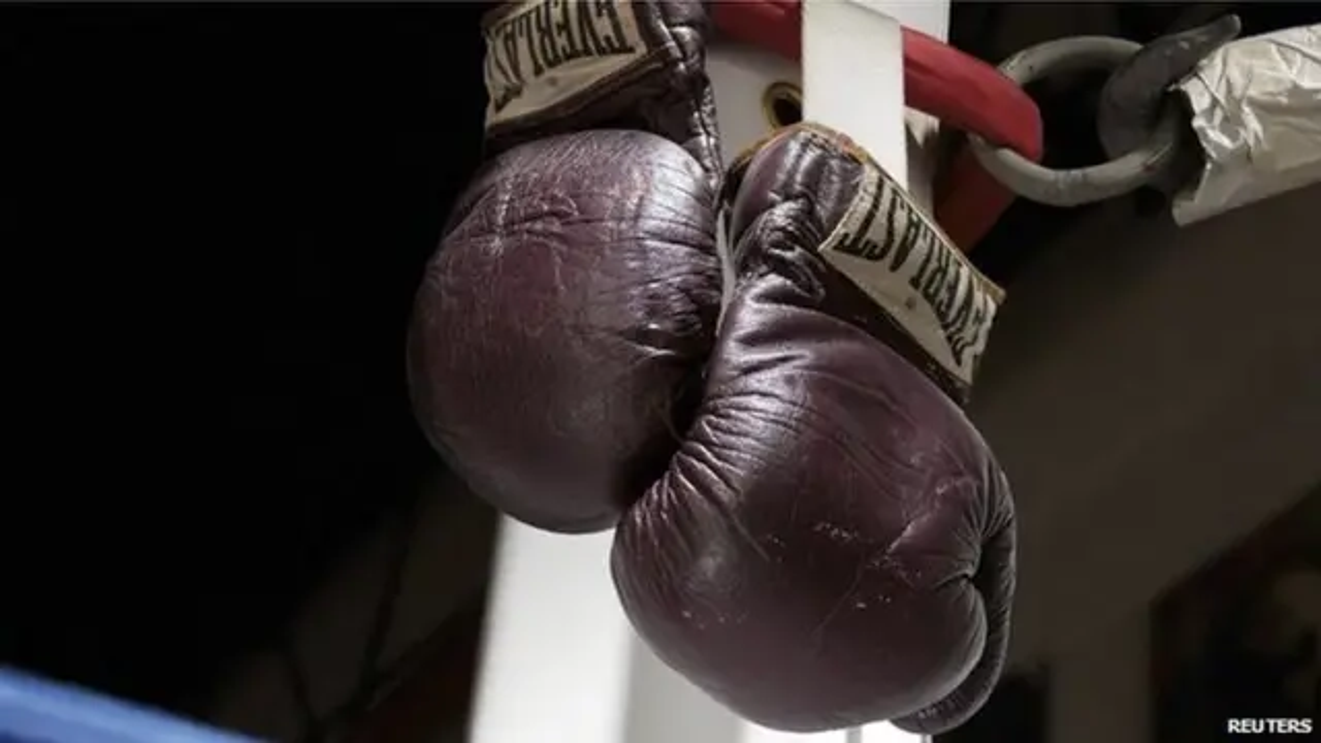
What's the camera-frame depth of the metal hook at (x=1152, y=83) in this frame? Around 1.489m
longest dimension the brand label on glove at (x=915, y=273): Around 0.089m
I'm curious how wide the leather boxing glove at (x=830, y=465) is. Around 0.140m
